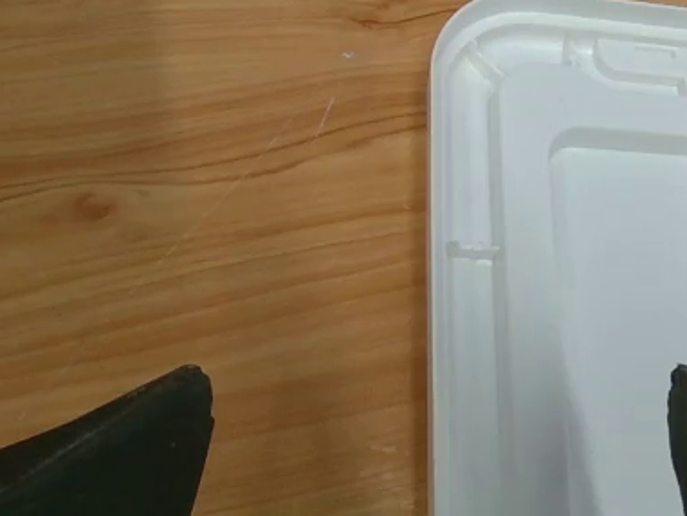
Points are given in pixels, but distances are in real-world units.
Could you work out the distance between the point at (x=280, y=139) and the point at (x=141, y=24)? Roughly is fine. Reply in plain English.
The point at (x=141, y=24) lies at a distance from the point at (x=280, y=139) of about 0.05 metres.
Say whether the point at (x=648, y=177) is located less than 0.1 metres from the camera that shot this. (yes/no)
no
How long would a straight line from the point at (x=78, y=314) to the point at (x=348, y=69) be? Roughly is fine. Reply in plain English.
Straight-line distance, the point at (x=78, y=314) to the point at (x=348, y=69): 0.10 metres.
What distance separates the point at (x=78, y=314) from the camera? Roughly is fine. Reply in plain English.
The distance between the lens and the point at (x=78, y=314) is 0.20 metres.
